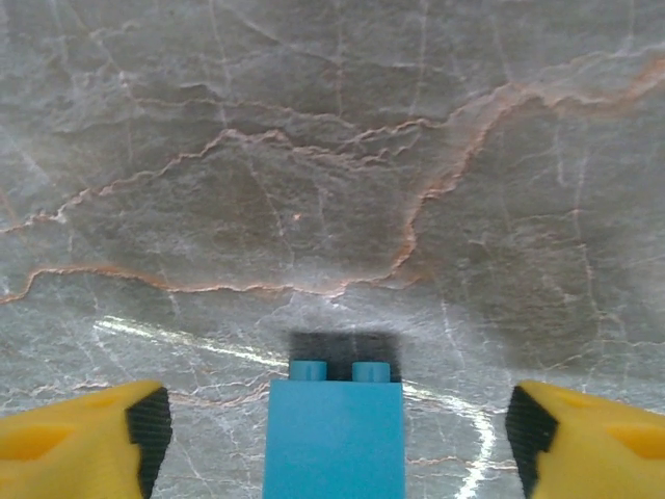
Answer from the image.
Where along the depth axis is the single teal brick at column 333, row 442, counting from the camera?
9 centimetres.
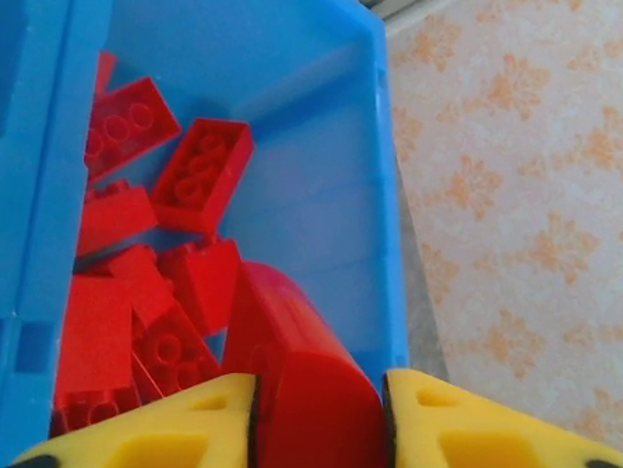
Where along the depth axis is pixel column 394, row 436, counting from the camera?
8 centimetres.
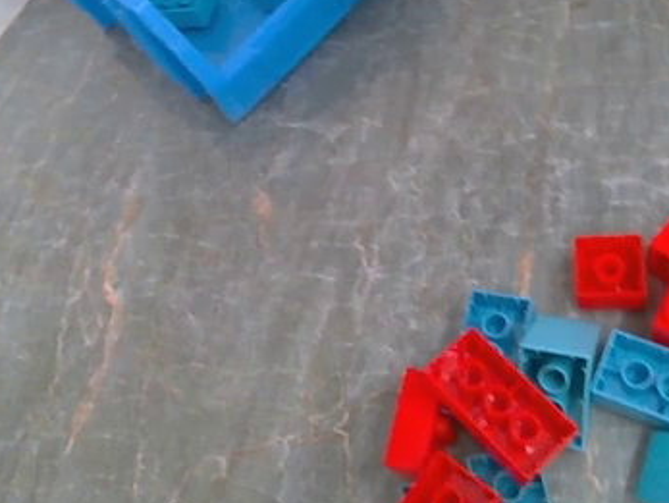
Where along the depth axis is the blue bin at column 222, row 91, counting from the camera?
46 centimetres.
